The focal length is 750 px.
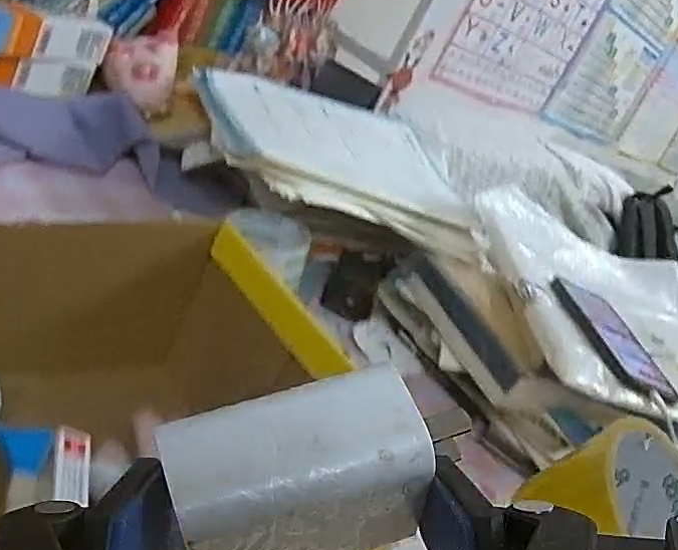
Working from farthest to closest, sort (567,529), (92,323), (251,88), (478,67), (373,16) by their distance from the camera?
1. (478,67)
2. (373,16)
3. (251,88)
4. (92,323)
5. (567,529)

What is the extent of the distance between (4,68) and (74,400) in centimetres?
38.0

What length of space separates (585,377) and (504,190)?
0.907ft

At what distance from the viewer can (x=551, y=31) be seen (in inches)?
65.81

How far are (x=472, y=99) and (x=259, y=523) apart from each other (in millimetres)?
1623

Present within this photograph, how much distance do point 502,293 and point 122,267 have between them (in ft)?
1.396

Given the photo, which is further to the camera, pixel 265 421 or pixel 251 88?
pixel 251 88

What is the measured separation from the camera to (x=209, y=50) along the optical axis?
0.941 m

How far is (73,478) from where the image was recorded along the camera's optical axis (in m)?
0.288

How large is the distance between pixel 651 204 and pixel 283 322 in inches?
69.53

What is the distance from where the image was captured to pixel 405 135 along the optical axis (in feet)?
2.923

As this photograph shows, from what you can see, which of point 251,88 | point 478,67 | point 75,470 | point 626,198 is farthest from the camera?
point 626,198

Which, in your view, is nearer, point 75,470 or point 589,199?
point 75,470

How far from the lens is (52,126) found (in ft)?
2.229

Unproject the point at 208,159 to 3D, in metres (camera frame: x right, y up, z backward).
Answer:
(-0.129, 0.116, -0.735)

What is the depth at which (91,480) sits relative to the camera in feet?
1.052

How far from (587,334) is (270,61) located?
0.479 m

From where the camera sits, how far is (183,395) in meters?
0.496

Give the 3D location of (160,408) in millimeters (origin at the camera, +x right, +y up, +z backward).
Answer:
(-117, -88, -478)

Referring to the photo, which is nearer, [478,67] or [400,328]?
[400,328]

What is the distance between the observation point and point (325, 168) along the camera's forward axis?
2.288 ft

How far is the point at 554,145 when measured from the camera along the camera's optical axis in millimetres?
1873

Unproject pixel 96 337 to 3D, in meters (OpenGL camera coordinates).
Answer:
(-0.153, -0.040, -0.459)
